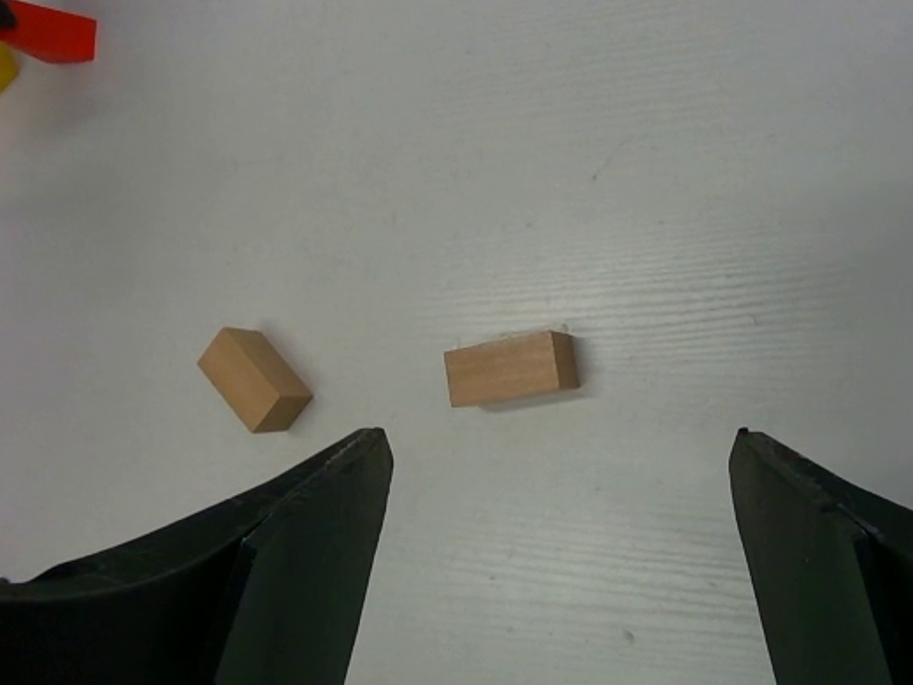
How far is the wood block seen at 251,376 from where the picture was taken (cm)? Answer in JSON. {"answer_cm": 32.8}
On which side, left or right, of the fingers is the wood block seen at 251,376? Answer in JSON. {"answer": "left"}
